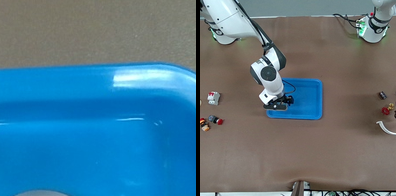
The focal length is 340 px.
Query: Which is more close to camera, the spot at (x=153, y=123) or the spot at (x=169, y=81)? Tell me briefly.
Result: The spot at (x=169, y=81) is the nearer one.
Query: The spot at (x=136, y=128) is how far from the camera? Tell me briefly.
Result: 0.173 metres or so.
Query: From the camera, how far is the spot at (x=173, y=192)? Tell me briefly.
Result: 0.170 metres or so.
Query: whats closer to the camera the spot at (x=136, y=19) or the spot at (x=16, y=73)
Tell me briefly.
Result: Going with the spot at (x=16, y=73).
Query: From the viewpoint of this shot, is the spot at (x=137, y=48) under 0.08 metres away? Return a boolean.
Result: False
